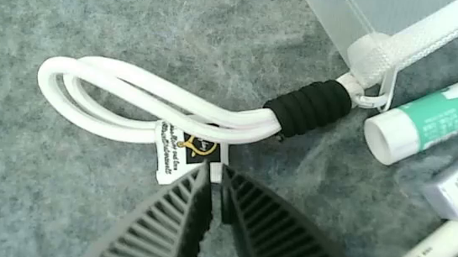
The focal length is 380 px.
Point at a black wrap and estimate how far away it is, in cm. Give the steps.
Position in the image: (311, 107)
Endpoints: (278, 120), (348, 93)
Span in the image = √((348 - 278)² + (120 - 93)²) = 75 px
Actual span ≈ 3.2 cm
Depth = focal length · actual span / span in the image = 380 · 3.2 / 75 = 16.2 cm
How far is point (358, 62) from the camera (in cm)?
16.0
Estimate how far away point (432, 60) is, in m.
0.175
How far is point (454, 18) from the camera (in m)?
0.156
